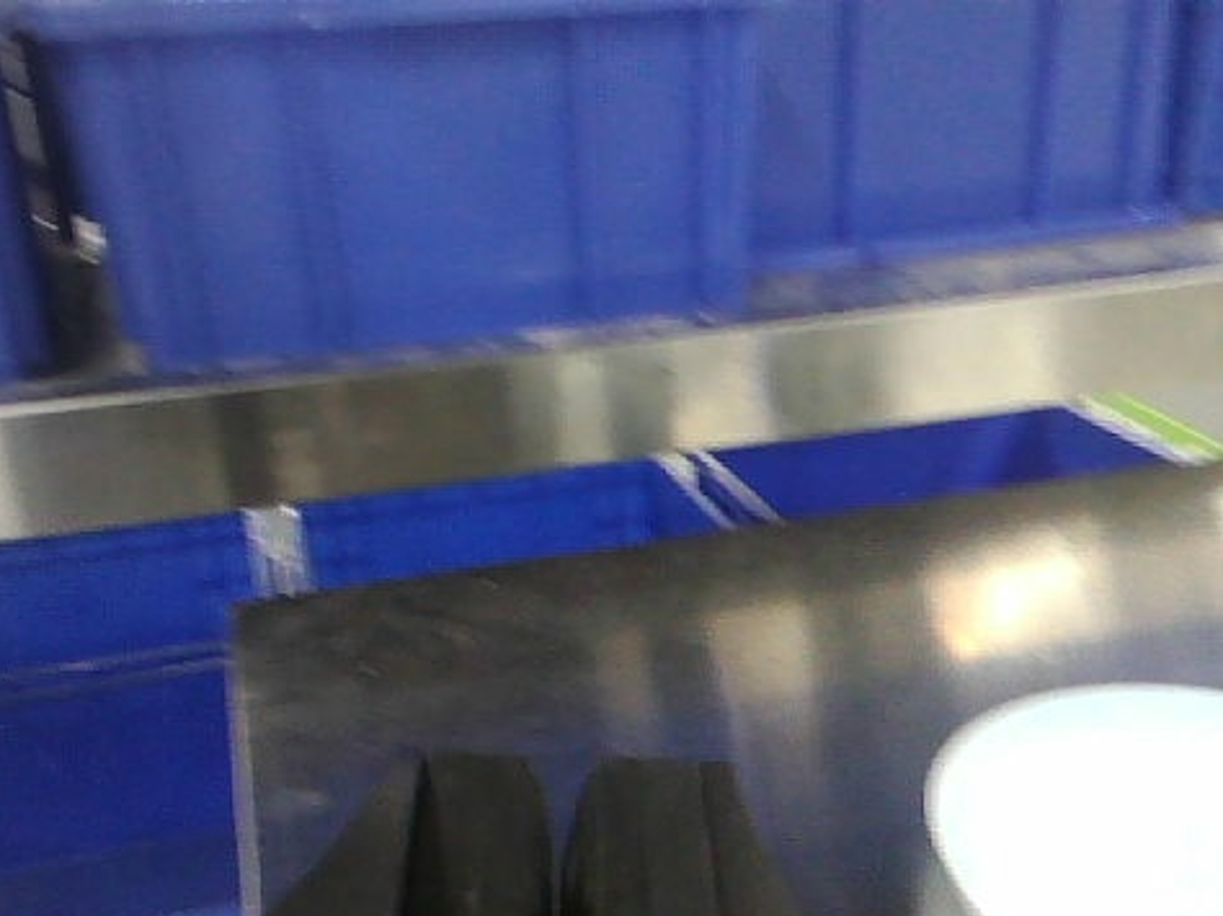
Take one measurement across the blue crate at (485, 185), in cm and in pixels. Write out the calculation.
Real size ≈ 33.2 cm
Endpoints: (83, 185), (746, 185)
Size in the image = 746 − 83 = 663 px
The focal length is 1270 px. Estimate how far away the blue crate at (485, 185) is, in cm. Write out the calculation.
Distance from the camera = focal length × real size ÷ size in the image = 1270 × 33.2 ÷ 663 = 63.6 cm
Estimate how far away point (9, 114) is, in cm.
60.5
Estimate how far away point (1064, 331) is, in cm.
66.4
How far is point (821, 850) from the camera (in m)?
0.421
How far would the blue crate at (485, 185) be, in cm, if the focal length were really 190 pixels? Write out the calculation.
Distance from the camera = focal length × real size ÷ size in the image = 190 × 33.2 ÷ 663 = 9.5 cm
